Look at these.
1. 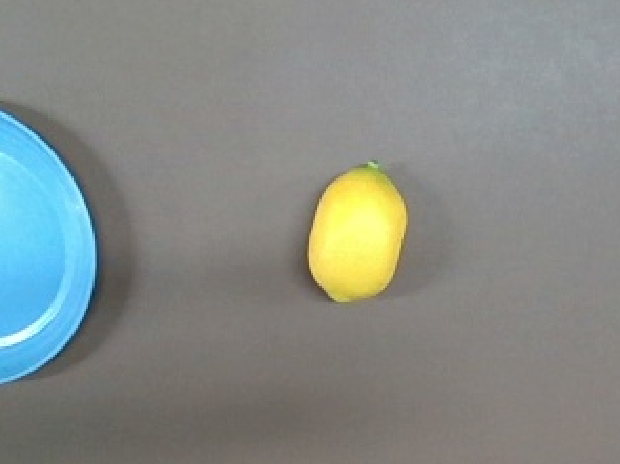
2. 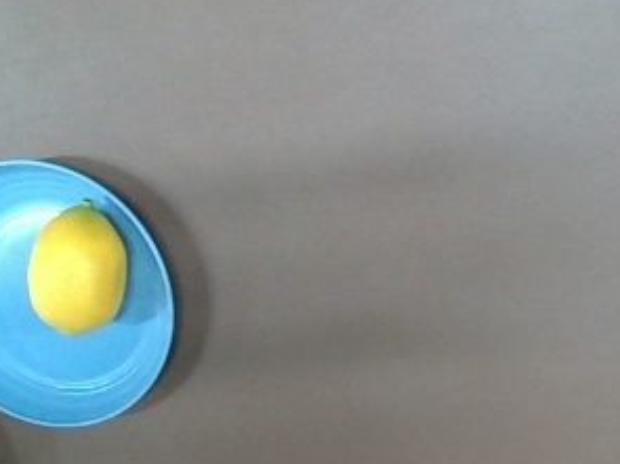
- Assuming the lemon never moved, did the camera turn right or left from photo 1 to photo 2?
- right
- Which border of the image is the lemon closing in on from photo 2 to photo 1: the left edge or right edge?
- right edge
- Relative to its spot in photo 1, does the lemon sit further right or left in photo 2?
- left
